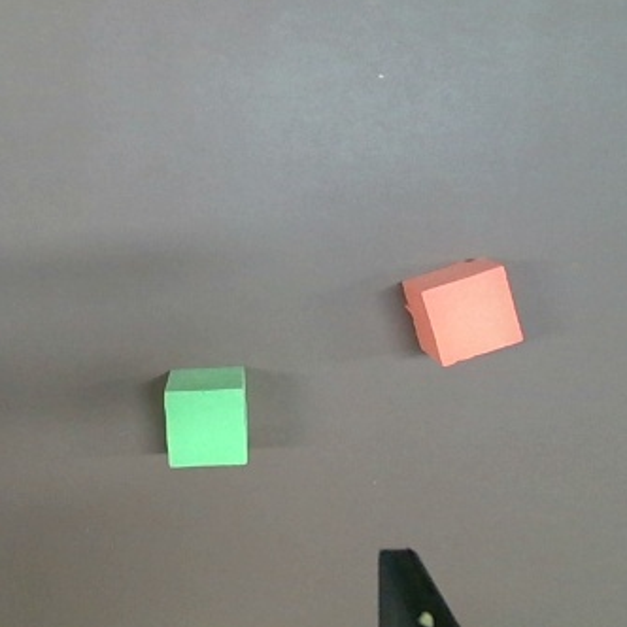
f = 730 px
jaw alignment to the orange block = Right 190 mm and up 13 mm
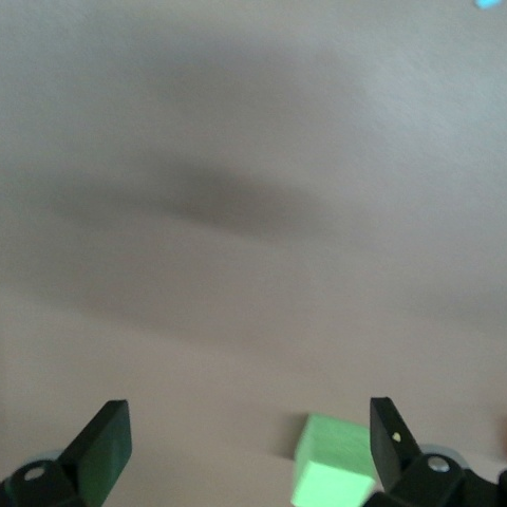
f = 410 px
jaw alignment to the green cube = Right 62 mm and down 144 mm
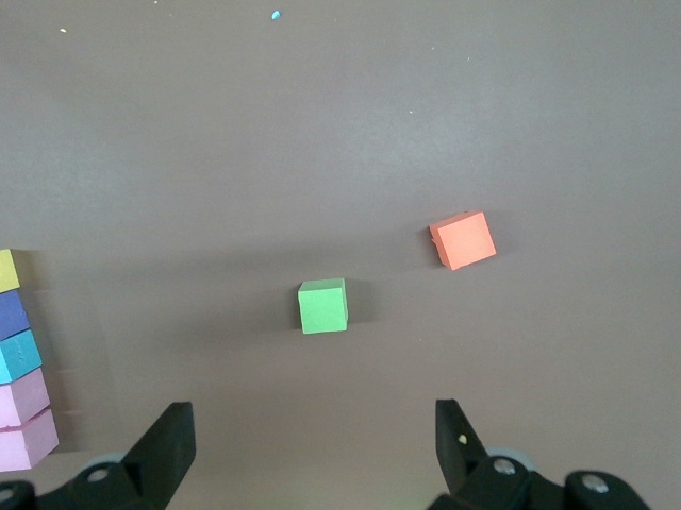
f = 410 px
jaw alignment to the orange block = Right 168 mm and up 40 mm
